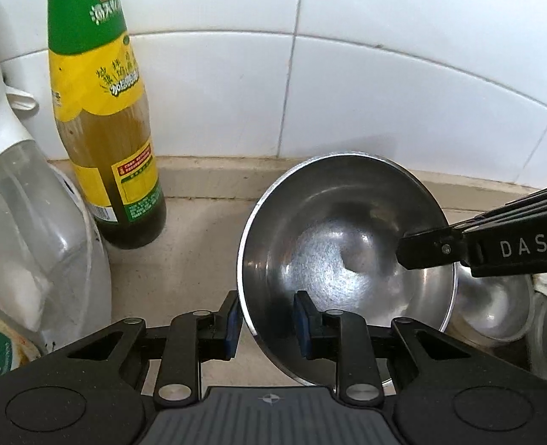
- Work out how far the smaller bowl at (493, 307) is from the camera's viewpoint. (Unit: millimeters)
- About 234mm from the camera.
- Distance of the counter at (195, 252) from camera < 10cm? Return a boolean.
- false
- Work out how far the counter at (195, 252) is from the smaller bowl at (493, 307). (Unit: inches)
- Close to 11.1in.
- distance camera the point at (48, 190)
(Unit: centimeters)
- I'd estimate 20.9cm.
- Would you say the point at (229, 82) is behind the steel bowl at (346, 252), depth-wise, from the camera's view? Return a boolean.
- true
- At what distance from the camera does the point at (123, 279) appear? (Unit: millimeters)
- I'd say 252mm.
